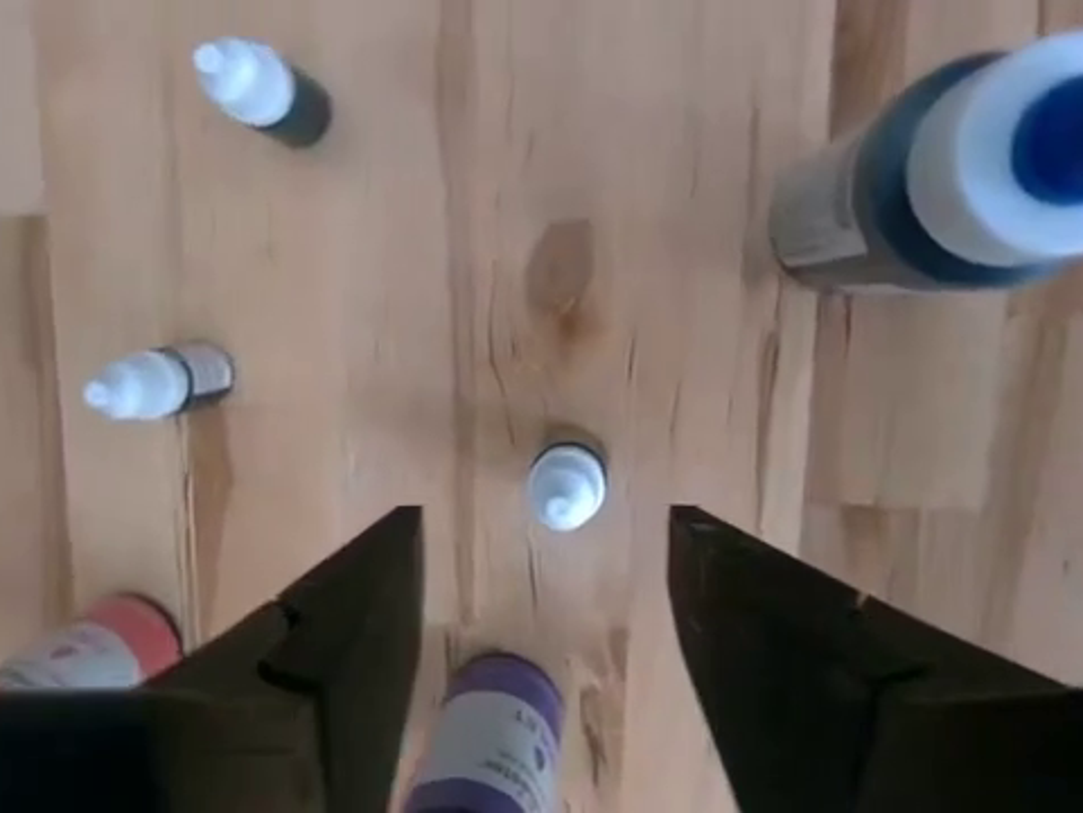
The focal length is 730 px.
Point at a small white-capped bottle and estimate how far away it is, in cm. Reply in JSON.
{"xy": [159, 382], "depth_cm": 18.1}
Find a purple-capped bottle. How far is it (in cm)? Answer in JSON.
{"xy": [488, 759], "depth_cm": 16.4}
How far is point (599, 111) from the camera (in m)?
0.188
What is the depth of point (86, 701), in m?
0.034
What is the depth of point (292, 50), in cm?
19.9
